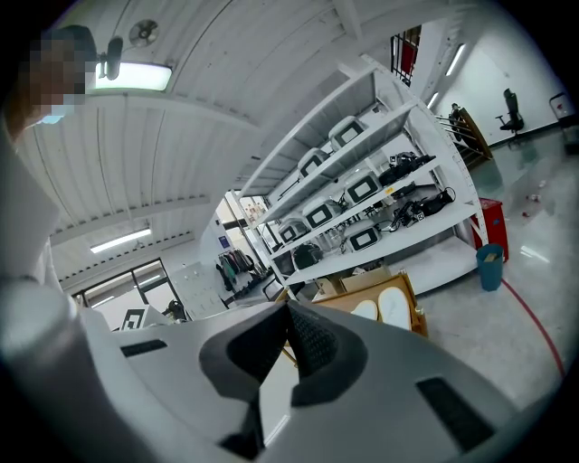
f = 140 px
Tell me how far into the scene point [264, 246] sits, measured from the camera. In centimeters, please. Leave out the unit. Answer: 161.6
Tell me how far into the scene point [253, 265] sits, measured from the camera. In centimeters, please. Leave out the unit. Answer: 454.1
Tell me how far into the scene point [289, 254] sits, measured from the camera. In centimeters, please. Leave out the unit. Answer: 205.5
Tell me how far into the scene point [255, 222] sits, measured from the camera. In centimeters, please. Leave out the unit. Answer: 156.0
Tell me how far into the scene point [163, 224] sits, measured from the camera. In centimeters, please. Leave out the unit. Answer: 257.5
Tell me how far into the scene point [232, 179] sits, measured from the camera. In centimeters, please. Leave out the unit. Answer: 241.0
